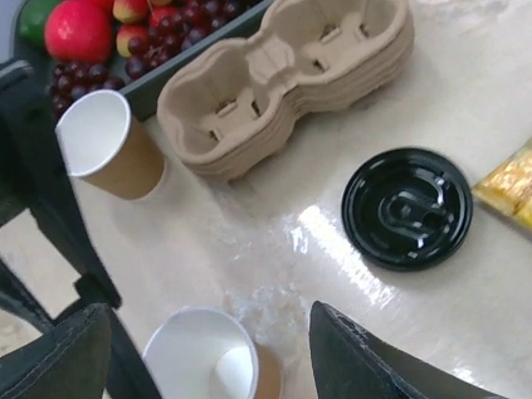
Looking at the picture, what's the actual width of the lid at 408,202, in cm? 8.7 centimeters
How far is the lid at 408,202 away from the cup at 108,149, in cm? 26.0 centimeters
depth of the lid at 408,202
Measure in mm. 364 millimeters
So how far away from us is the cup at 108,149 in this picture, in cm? 45.1 centimeters
